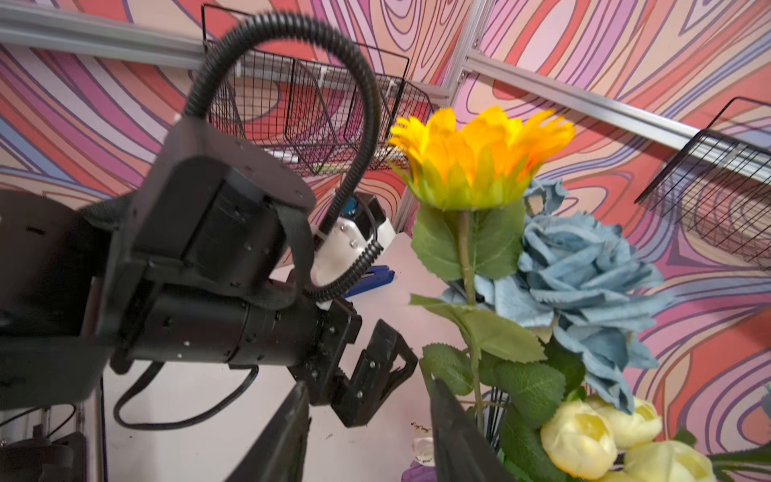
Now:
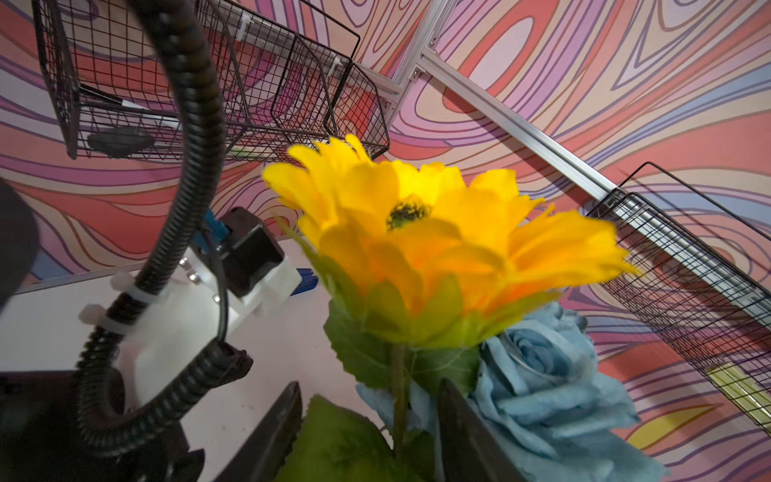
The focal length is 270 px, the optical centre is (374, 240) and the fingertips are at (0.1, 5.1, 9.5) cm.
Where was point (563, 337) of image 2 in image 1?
[593, 234]
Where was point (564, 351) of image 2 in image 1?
[592, 241]
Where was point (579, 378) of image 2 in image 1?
[596, 245]
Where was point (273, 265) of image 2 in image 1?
[380, 223]
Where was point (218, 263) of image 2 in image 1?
[354, 219]
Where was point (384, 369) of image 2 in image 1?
[455, 266]
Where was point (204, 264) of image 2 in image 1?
[348, 219]
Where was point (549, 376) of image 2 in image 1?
[574, 251]
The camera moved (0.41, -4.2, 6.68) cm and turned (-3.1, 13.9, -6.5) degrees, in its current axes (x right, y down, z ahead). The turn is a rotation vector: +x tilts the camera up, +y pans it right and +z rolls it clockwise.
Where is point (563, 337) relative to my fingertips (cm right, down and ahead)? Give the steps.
Match in image 1: (593, 234)
Lens distortion: small, but non-square pixels can throw off triangulation
Depth: about 12.6 cm
Right of the camera: about 8.9 cm
Down from the camera: about 4.2 cm
From the fingertips = (right, down, depth) - fingertips = (8.9, 4.2, 12.6) - (0.1, 5.1, 9.5) = (8.8, -0.9, 3.1) cm
Would the fingertips close on that exact spot? no
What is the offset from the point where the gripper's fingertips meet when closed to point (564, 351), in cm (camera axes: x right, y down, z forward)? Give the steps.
Match in image 1: (592, 241)
Lens distortion: small
Without the rotation = (592, 241) rotated by (3.1, -13.9, 6.5) degrees = (499, 245)
Parallax in y = 245 - 351 = -106 px
Pixels from centre = 245 - 240 = 5 px
Depth = (focal length * move down - pixels from centre * move ahead) / parallax = (270 * (-4.2) - 5 * 6.68) / (-106) = (-1134 - 33.4) / (-106) = -1167.4 / (-106) = 11.0 cm
Right of the camera: about 7.8 cm
Down from the camera: about 4.2 cm
From the fingertips = (right, down, depth) - fingertips = (7.8, 4.2, 11.0) - (0.1, 5.1, 9.5) = (7.7, -0.9, 1.5) cm
Would the fingertips close on that exact spot? no
